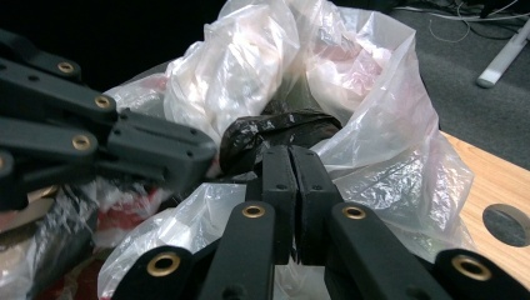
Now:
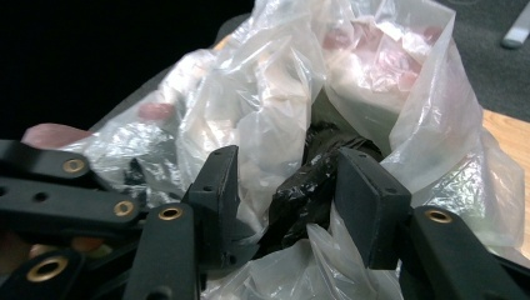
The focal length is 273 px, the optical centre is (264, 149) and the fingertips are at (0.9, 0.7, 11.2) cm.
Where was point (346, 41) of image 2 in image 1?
[334, 52]
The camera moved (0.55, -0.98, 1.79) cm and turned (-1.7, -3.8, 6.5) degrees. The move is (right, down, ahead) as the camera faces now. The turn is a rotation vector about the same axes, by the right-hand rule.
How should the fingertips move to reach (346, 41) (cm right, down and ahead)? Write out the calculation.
Same point in image 1: (334, 52)
Lens distortion: small
Without the rotation = (334, 52) rotated by (1.7, 3.8, -6.5) degrees = (342, 32)
Parallax in y = 32 - 41 = -9 px, too small to triangulate
Estimated depth ≈ 15.2 cm
Right of the camera = (x - centre x) × depth / focal length = (346 - 264) × 15.2 / 273 = 4.6 cm
Down from the camera = (y - centre y) × depth / focal length = (41 - 149) × 15.2 / 273 = -6.0 cm
From the fingertips = (right, down, depth) - fingertips = (4.6, -6.0, 15.2) - (0.9, 0.7, 11.2) = (3.7, -6.7, 4.0) cm
Between the fingers? no
